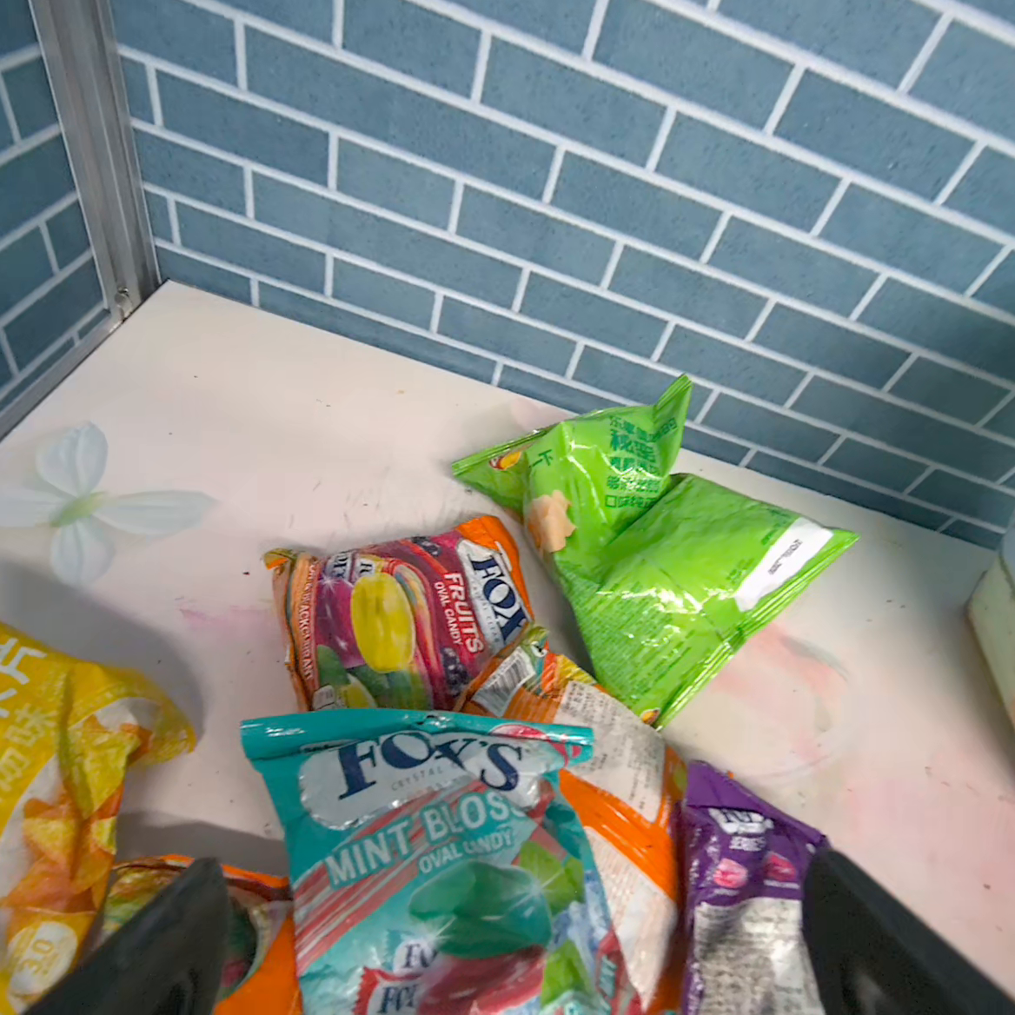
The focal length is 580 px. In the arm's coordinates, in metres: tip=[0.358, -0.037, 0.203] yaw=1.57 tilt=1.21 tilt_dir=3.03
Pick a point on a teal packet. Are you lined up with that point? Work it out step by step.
Teal packet: pixel (432, 859)
Where the gripper would land if it went straight down: (394, 972)
Gap right in the image: about 0.006 m
Gap up in the image: about 0.027 m
Image right, in the arm's axes = (cos(yaw), sin(yaw)) = (cos(1.57), sin(1.57)) = (0.001, 1.000)
Image up, in the arm's axes = (-sin(yaw), cos(yaw)) = (-1.000, 0.001)
Move = gap right * image right + gap up * image up = 0.006 * (0.001, 1.000) + 0.027 * (-1.000, 0.001) = (-0.027, 0.006) m
Goal = tip + move = (0.358, -0.037) + (-0.027, 0.006) = (0.331, -0.031) m
Distance to move = sqrt((-0.027)^2 + 0.006^2) = 0.028 m
Lined up (within 0.02 m)? 0.028 >= 0.02, so no
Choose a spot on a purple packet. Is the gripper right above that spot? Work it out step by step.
Purple packet: pixel (739, 875)
Where the gripper would land if it went straight down: (394, 972)
Gap right in the image: about 0.146 m
Gap up in the image: about 0.038 m
Image right, in the arm's axes = (cos(yaw), sin(yaw)) = (cos(1.57), sin(1.57)) = (0.001, 1.000)
Image up, in the arm's axes = (-sin(yaw), cos(yaw)) = (-1.000, 0.001)
Move = gap right * image right + gap up * image up = 0.146 * (0.001, 1.000) + 0.038 * (-1.000, 0.001) = (-0.038, 0.146) m
Goal = tip + move = (0.358, -0.037) + (-0.038, 0.146) = (0.320, 0.109) m
Distance to move = sqrt((-0.038)^2 + 0.146^2) = 0.151 m
Lined up (within 0.02 m)? 0.151 >= 0.02, so no
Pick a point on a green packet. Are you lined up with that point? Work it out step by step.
Green packet: pixel (658, 551)
Where the gripper would land if it went straight down: (394, 972)
Gap right in the image: about 0.113 m
Gap up in the image: about 0.173 m
Image right, in the arm's axes = (cos(yaw), sin(yaw)) = (cos(1.57), sin(1.57)) = (0.001, 1.000)
Image up, in the arm's axes = (-sin(yaw), cos(yaw)) = (-1.000, 0.001)
Move = gap right * image right + gap up * image up = 0.113 * (0.001, 1.000) + 0.173 * (-1.000, 0.001) = (-0.173, 0.113) m
Goal = tip + move = (0.358, -0.037) + (-0.173, 0.113) = (0.185, 0.076) m
Distance to move = sqrt((-0.173)^2 + 0.113^2) = 0.207 m
Lined up (within 0.02 m)? 0.207 >= 0.02, so no
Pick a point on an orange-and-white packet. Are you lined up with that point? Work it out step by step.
Orange-and-white packet: pixel (620, 768)
Where the gripper would land if it went straight down: (394, 972)
Gap right in the image: about 0.096 m
Gap up in the image: about 0.077 m
Image right, in the arm's axes = (cos(yaw), sin(yaw)) = (cos(1.57), sin(1.57)) = (0.001, 1.000)
Image up, in the arm's axes = (-sin(yaw), cos(yaw)) = (-1.000, 0.001)
Move = gap right * image right + gap up * image up = 0.096 * (0.001, 1.000) + 0.077 * (-1.000, 0.001) = (-0.077, 0.096) m
Goal = tip + move = (0.358, -0.037) + (-0.077, 0.096) = (0.281, 0.059) m
Distance to move = sqrt((-0.077)^2 + 0.096^2) = 0.123 m
Lined up (within 0.02 m)? 0.123 >= 0.02, so no
